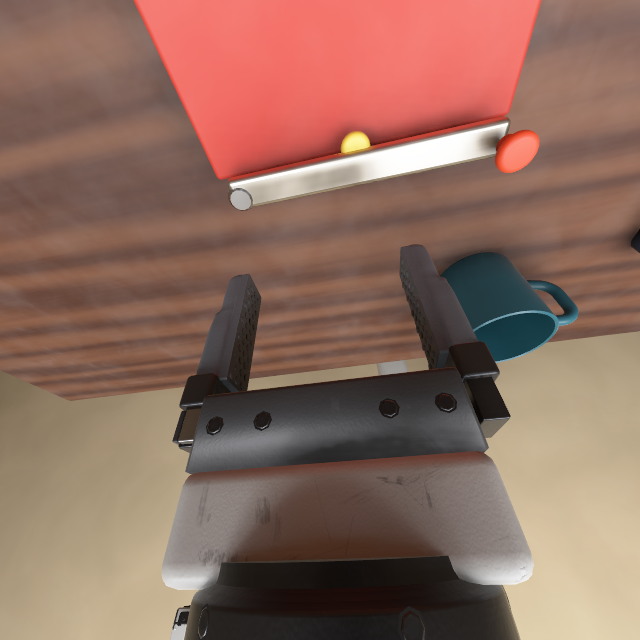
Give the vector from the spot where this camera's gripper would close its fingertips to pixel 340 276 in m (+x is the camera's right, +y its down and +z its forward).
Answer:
(0.022, -0.029, 0.188)

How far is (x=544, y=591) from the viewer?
73.3 cm

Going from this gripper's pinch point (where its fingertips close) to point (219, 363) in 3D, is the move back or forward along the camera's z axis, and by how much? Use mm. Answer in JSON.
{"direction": "back", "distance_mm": 33}

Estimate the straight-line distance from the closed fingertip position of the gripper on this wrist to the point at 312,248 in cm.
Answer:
16.6

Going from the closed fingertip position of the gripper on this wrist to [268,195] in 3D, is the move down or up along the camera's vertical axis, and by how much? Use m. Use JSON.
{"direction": "up", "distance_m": 0.051}

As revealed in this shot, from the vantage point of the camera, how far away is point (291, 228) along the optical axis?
26.7cm

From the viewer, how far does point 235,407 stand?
0.072 m

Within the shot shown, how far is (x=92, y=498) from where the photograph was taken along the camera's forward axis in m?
1.122

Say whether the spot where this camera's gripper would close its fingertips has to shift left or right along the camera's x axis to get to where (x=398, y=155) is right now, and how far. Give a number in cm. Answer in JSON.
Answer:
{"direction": "right", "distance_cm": 4.0}

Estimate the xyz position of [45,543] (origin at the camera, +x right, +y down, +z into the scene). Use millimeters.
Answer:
(-1065, 867, 1048)

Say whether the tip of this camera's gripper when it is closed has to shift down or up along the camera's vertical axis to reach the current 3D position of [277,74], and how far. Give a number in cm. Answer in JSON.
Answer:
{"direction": "up", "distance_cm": 9.9}

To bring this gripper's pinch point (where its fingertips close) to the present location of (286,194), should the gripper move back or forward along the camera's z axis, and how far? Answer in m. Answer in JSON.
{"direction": "forward", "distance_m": 0.031}

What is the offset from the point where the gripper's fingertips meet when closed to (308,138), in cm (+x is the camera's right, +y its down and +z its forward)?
(-0.9, -8.2, 2.6)

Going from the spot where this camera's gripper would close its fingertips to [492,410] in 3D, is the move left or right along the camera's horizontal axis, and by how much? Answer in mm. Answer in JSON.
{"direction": "right", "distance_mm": 42}

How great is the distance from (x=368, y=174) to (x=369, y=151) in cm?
1.1

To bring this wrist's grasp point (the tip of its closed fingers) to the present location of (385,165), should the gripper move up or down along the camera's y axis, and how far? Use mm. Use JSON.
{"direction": "up", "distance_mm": 63}

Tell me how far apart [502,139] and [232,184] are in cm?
14.2

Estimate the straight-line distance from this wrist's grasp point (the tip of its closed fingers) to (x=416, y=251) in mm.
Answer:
41

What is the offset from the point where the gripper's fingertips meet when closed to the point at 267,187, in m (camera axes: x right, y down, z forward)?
(-0.033, -0.054, 0.027)
